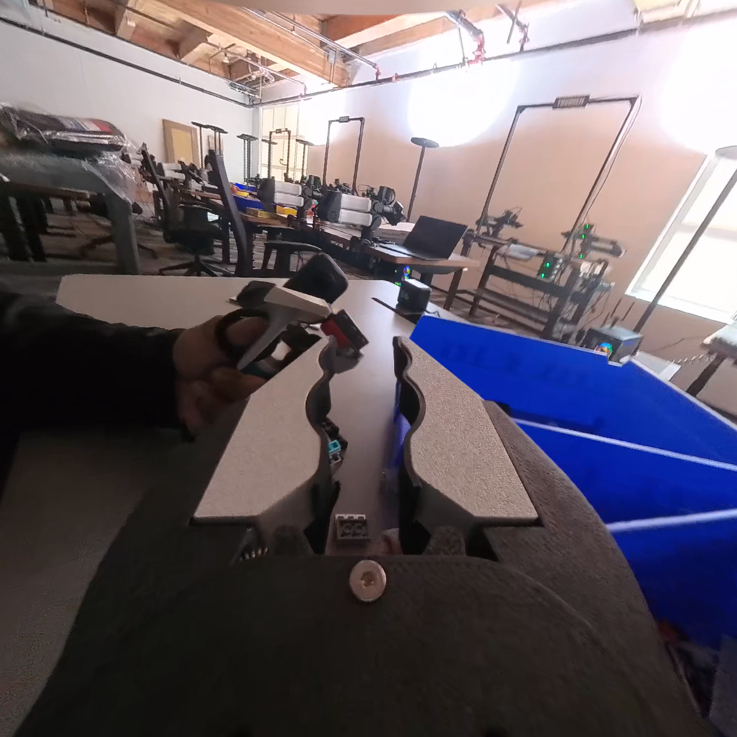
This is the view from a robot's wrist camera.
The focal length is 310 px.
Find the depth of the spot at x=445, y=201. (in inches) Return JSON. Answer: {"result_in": 168.5}
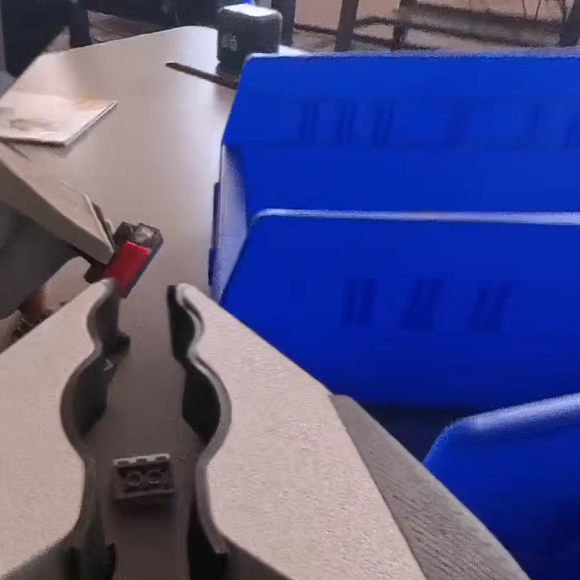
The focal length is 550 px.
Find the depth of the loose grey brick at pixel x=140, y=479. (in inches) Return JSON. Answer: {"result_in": 8.2}
